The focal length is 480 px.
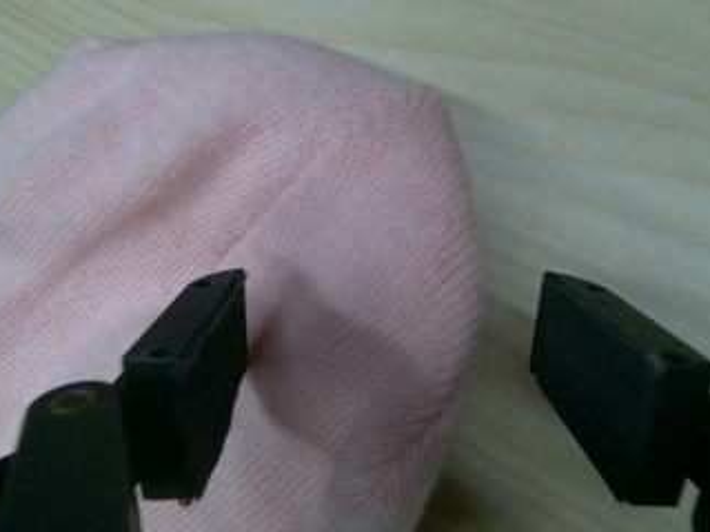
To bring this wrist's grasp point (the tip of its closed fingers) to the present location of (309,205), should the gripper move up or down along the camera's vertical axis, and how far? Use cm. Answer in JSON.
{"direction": "up", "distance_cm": 2.3}

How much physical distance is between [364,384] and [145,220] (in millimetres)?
94

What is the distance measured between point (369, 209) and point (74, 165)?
9.8cm

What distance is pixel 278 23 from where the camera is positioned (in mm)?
156

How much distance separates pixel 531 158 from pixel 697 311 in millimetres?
55

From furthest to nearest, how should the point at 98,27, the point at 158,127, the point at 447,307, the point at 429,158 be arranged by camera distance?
the point at 98,27 → the point at 158,127 → the point at 429,158 → the point at 447,307

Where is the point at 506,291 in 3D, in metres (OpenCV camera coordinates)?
(0.040, 0.007, 0.128)

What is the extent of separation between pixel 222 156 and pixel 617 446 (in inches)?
4.72

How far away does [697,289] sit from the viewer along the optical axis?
0.385 feet

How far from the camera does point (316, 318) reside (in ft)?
0.319

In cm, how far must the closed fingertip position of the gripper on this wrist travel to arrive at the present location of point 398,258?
1.0

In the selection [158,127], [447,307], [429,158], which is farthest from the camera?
[158,127]

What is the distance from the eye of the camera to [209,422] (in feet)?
0.247

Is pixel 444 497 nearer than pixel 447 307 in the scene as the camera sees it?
No

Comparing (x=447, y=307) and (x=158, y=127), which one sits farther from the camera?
(x=158, y=127)

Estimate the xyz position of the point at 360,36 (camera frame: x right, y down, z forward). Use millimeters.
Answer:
(2, -71, 148)

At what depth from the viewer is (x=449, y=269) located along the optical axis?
9.7cm

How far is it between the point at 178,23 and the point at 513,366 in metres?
0.157

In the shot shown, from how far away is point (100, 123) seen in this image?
0.495 ft

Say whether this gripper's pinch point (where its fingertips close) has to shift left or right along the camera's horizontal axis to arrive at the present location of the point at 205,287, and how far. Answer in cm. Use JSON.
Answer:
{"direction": "left", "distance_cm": 3.4}

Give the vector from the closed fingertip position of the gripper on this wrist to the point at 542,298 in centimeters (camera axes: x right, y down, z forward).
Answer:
(3.1, 0.0, -1.7)

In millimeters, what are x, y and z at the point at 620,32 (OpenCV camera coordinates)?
(72, -63, 131)

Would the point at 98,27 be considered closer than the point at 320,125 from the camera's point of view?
No

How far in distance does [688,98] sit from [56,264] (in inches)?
7.28

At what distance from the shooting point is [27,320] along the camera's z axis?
0.146 m

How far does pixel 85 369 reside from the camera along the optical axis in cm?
13.5

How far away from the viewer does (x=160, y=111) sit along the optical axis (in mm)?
145
